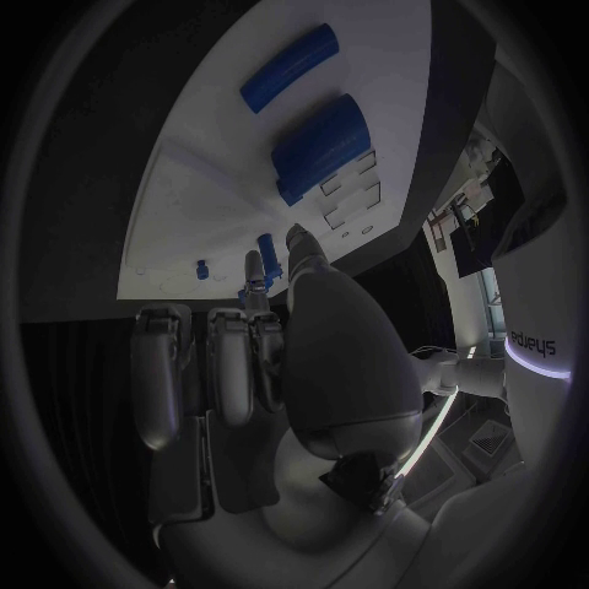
Depth reading at the spot at (237,160)?
A: 10 cm
B: 6 cm
Answer: A
Find the depth of the spot at (369,230).
A: 45 cm
B: 27 cm
C: 73 cm
Answer: B
In this photo, does the spot at (178,193) lie less than 4.7 cm from the point the shot was taken from?
A: Yes
B: No
Answer: B
So how far away from us is the spot at (377,223) in this picture?
A: 53 cm
B: 27 cm
Answer: B
